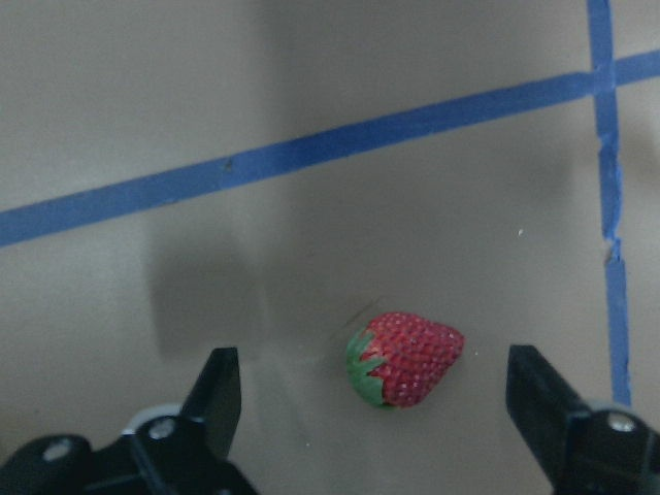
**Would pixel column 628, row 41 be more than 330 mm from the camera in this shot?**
Nope.

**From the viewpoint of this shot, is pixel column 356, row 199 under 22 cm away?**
Yep.

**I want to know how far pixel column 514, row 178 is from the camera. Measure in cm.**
The camera is 17.4 cm from pixel column 514, row 178.

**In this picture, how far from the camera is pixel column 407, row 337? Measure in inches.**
Maybe 6.1 in.

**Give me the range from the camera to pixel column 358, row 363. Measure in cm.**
About 15.4 cm from the camera.

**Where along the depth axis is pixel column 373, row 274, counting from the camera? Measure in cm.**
That's 16.9 cm.

